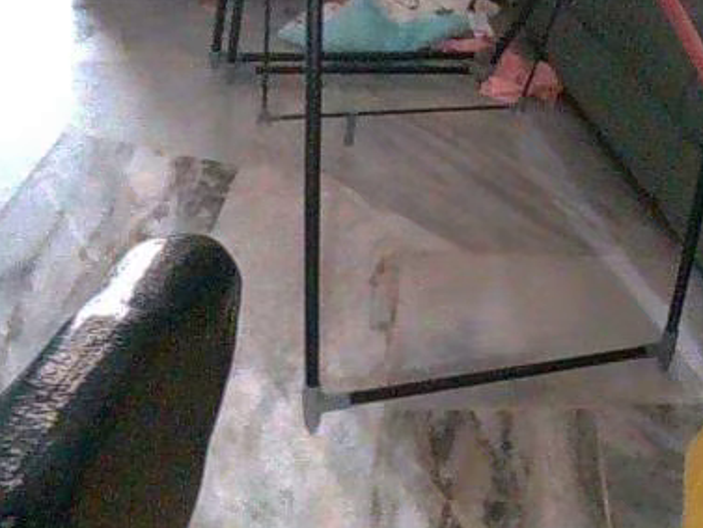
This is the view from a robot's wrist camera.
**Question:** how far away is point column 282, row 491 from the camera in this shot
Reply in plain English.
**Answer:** 0.88 m.

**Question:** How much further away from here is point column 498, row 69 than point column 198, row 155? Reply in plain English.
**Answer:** 0.24 m.

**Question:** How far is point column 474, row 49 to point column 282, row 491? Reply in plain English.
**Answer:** I'd say 0.98 m.

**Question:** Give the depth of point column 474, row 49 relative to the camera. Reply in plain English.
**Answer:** About 1.50 m.

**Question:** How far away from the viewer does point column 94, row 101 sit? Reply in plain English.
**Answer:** Approximately 1.31 m.

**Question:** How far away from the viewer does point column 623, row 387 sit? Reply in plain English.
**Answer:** The camera is 1.05 m from point column 623, row 387.

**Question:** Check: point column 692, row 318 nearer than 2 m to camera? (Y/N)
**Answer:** Y

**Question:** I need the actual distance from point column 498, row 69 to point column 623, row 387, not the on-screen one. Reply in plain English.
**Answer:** About 0.72 m.

